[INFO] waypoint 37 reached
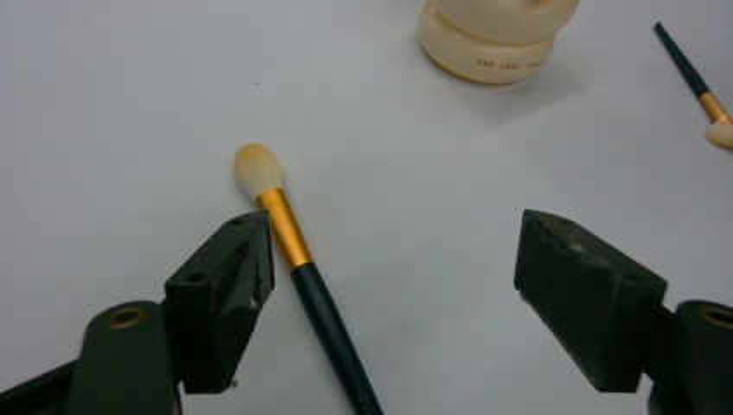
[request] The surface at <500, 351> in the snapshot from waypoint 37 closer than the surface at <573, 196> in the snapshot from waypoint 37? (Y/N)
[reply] Y
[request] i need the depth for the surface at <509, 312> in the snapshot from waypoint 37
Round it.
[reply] Roughly 18 centimeters.
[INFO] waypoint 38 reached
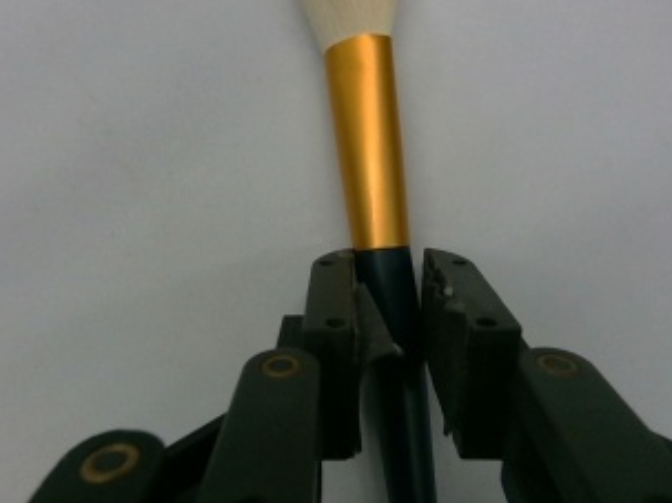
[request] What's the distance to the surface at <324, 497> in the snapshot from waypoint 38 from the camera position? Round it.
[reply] It's roughly 10 centimeters from the lens.
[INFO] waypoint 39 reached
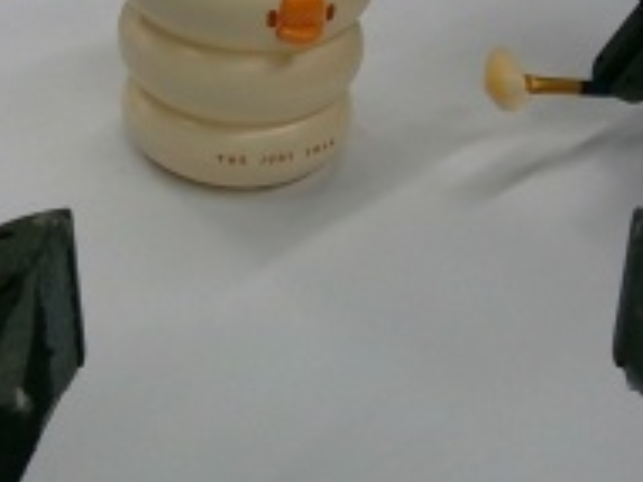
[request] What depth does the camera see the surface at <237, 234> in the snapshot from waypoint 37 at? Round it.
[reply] Its depth is about 8 centimeters.
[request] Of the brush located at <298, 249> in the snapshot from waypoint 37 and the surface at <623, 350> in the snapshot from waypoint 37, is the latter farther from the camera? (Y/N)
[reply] N
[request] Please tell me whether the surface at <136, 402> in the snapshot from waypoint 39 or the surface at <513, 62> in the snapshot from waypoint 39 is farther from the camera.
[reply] I think the surface at <513, 62> in the snapshot from waypoint 39.
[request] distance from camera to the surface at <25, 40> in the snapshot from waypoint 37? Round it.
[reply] 26 centimeters from the camera.
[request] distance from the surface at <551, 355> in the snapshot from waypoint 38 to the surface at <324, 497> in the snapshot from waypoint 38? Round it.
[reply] About 6 centimeters.
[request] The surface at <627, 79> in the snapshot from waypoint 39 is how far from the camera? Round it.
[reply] Around 35 centimeters.
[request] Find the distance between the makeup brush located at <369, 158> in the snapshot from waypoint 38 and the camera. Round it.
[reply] Close to 9 centimeters.
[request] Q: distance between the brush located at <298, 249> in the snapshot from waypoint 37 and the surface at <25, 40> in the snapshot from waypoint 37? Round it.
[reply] Estimated: 25 centimeters.
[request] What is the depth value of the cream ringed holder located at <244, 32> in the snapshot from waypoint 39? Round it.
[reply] Approximately 25 centimeters.
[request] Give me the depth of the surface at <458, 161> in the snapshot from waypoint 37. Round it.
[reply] Maybe 23 centimeters.
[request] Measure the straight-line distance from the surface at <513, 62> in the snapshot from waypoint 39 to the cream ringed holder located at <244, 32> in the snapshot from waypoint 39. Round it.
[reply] Around 14 centimeters, point to point.
